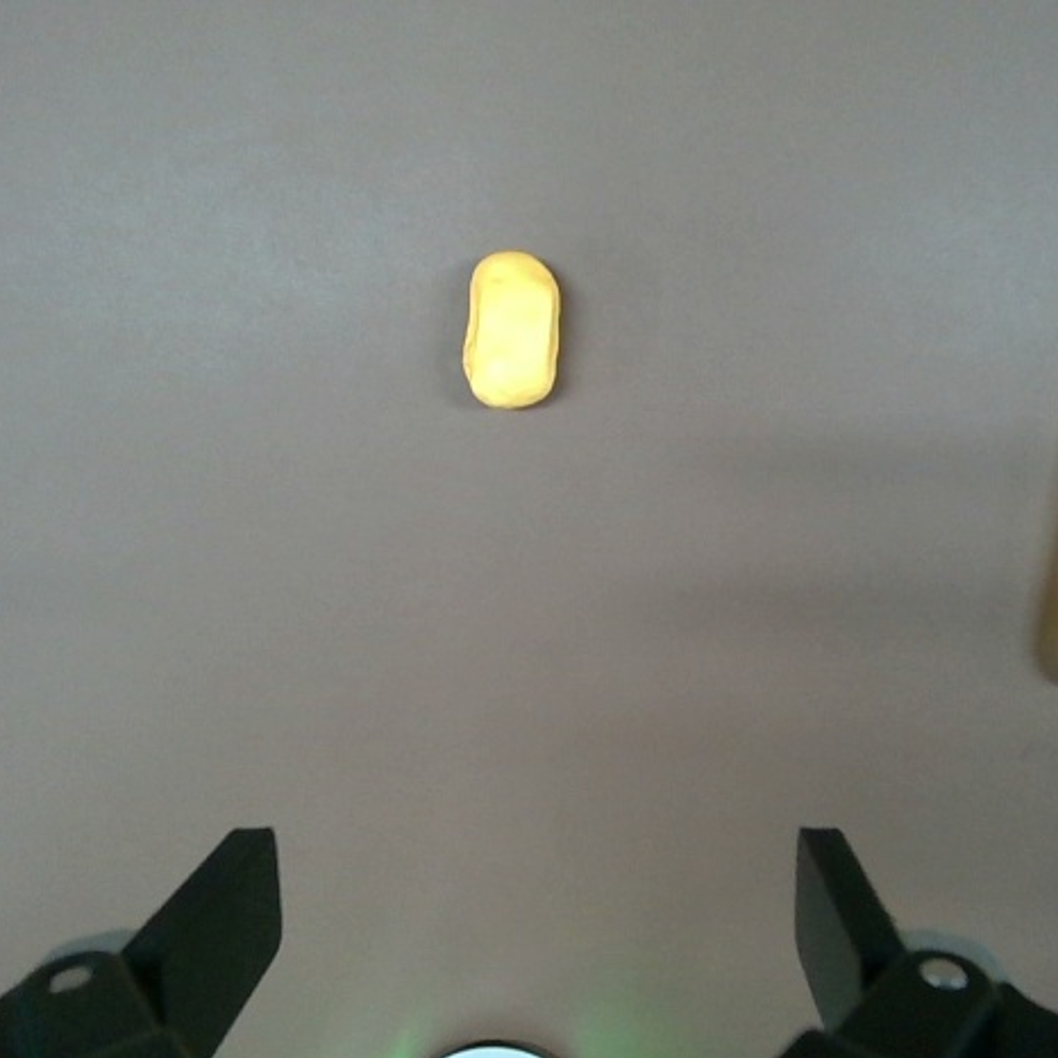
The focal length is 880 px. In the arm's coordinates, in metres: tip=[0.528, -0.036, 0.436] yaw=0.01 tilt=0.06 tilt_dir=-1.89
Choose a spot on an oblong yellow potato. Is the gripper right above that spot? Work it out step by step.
Oblong yellow potato: pixel (509, 353)
Where the gripper would land: (592, 553)
Offset right in the picture ≈ -0.045 m
Offset up in the picture ≈ 0.129 m
Picture right, in the arm's axes = (cos(yaw), sin(yaw)) = (cos(0.01), sin(0.01)) = (1.000, 0.010)
Picture up, in the arm's axes = (-sin(yaw), cos(yaw)) = (-0.010, 1.000)
Move = offset right · picture right + offset up · picture up = -0.045 · (1.000, 0.010) + 0.129 · (-0.010, 1.000) = (-0.046, 0.129) m
Target = tip + move = (0.528, -0.036) + (-0.046, 0.129) = (0.482, 0.093) m
Distance to move = √((-0.046)² + 0.129²) = 0.137 m
Lined up (within 0.02 m)? 0.137 ≥ 0.02, so no
